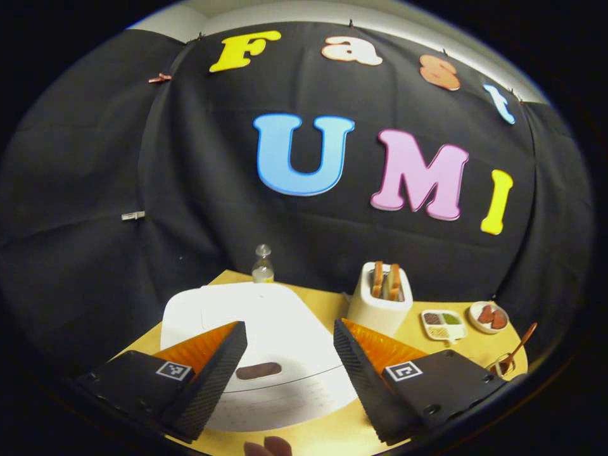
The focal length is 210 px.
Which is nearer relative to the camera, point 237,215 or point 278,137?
point 278,137

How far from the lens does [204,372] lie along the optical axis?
0.209 ft

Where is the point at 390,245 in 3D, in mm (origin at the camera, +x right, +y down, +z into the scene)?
(300, 66, 655)

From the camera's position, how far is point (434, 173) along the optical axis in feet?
1.882

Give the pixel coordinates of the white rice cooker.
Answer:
[261, 325]

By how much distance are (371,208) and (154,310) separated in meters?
1.087

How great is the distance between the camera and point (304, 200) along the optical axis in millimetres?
637

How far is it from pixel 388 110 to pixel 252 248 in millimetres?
729

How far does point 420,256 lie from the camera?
25.65 inches

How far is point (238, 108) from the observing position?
56.9 centimetres

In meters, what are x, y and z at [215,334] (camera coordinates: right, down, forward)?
(-0.058, 0.081, 0.109)

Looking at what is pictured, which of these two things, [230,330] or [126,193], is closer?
[230,330]

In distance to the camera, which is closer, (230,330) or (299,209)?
(230,330)

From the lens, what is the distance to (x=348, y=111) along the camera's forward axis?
55.1 centimetres

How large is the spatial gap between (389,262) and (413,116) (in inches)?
23.46

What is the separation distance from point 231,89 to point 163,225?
671 mm

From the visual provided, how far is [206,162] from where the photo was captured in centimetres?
62.5

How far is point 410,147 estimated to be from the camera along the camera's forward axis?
56.3 cm
